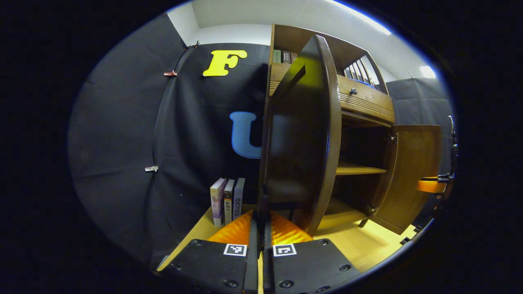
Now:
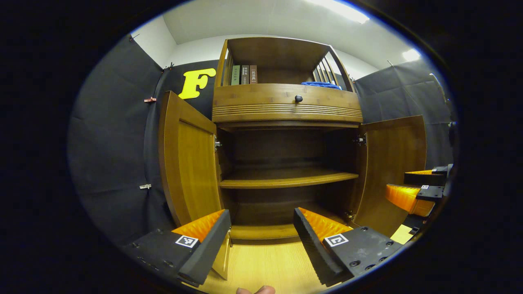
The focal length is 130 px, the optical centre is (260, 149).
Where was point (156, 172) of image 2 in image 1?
[167, 153]
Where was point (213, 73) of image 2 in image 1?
[244, 55]
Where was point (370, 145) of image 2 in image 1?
[400, 144]
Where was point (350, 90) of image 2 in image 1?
[385, 92]
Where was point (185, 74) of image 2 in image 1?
[213, 52]
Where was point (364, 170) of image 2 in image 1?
[392, 166]
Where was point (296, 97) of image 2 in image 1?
[352, 89]
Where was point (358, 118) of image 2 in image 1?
[392, 119]
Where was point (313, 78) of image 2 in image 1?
[344, 76]
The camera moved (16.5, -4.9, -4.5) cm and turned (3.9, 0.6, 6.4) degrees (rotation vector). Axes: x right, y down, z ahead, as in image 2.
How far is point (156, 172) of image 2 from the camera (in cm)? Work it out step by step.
Same point in image 1: (167, 153)
Lens distortion: too large to triangulate
Depth by eye ≈ 73.9 cm
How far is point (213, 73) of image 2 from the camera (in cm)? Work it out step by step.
Same point in image 1: (244, 55)
Lens distortion: too large to triangulate
Depth by eye ≈ 84.4 cm
